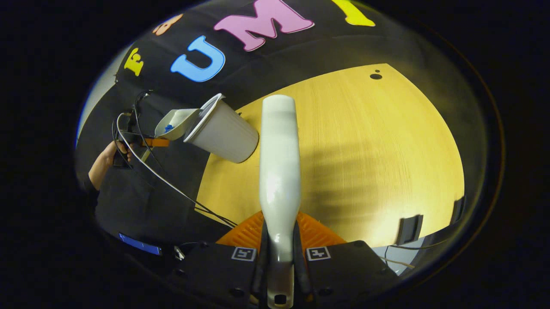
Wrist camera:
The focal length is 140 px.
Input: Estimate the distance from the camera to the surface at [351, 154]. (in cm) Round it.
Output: 32cm
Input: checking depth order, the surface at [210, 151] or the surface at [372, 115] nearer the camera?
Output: the surface at [372, 115]
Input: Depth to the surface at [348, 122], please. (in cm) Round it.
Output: 37cm
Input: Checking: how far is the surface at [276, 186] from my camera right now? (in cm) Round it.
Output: 10cm
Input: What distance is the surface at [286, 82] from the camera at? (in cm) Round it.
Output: 64cm
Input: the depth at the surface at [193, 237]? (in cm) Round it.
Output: 63cm
